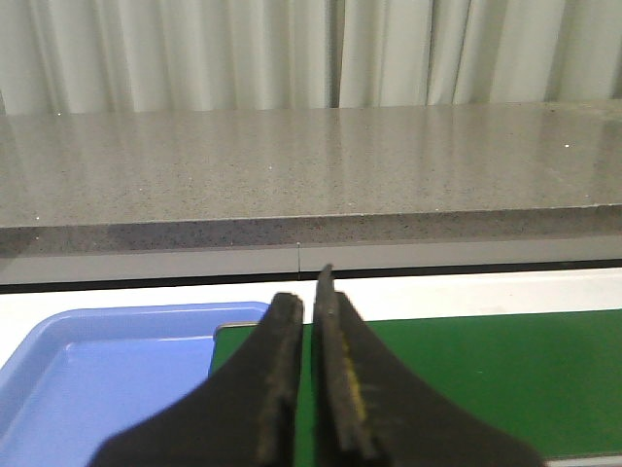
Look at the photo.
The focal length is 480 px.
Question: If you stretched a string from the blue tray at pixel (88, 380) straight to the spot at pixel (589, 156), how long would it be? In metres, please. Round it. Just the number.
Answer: 0.77

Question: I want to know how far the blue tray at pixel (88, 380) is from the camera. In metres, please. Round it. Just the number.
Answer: 0.48

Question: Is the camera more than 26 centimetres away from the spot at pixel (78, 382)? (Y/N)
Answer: Y

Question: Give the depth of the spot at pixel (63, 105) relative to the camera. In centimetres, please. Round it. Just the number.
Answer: 115

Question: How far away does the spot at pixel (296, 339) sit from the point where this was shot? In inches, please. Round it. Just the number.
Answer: 4

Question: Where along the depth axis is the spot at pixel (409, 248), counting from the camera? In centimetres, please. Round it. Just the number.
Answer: 62

